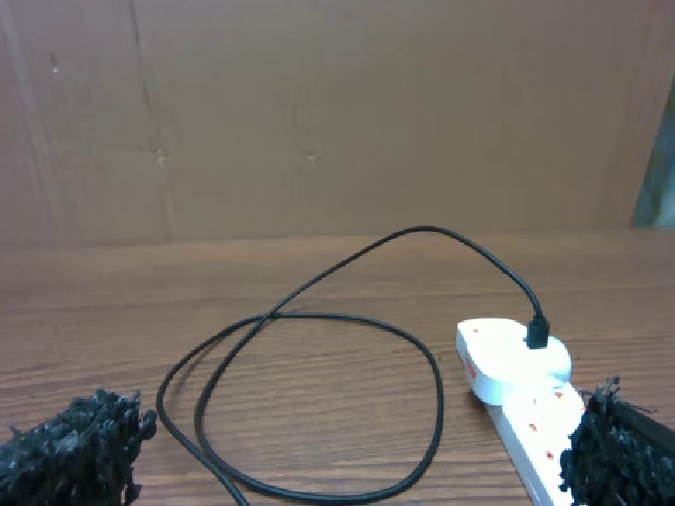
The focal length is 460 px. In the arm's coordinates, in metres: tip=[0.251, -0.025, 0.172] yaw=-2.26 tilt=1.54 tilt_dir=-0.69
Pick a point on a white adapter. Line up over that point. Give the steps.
White adapter: at (516, 374)
Where the gripper would land: below the picture
Gap right in the picture ≈ 0.104 m
Gap up in the picture ≈ 0.171 m
Picture right, in the arm's axes = (cos(yaw), sin(yaw)) = (cos(-2.26), sin(-2.26)) = (-0.636, -0.772)
Picture up, in the arm's axes = (-sin(yaw), cos(yaw)) = (0.772, -0.636)
Move = gap right · picture right + gap up · picture up = 0.104 · (-0.636, -0.772) + 0.171 · (0.772, -0.636) = (0.066, -0.189) m
New position = tip + move = (0.251, -0.025) + (0.066, -0.189) = (0.317, -0.214) m
Distance to move = √(0.066² + (-0.189)²) = 0.200 m
Lined up before moving (within 0.02 m)? 0.200 ≥ 0.02, so no
